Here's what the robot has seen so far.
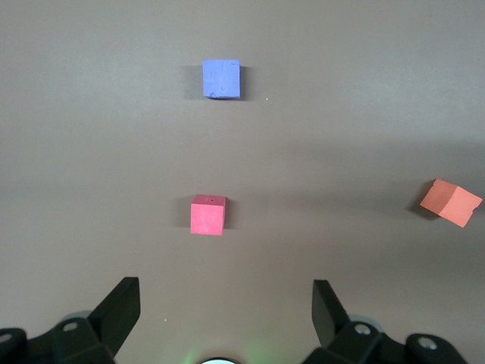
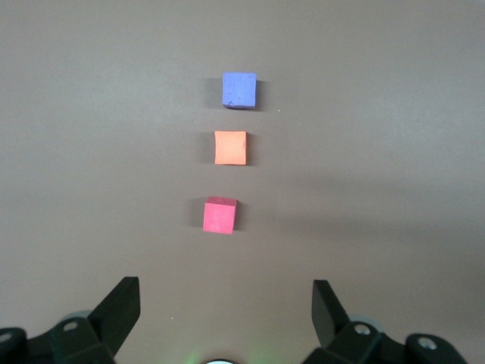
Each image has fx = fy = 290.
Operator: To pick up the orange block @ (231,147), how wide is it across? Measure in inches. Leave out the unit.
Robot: 2.3
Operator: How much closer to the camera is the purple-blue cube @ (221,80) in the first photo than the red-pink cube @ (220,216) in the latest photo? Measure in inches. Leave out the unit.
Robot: 4.0
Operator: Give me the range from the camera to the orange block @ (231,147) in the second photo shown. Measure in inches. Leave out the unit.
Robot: 22.0
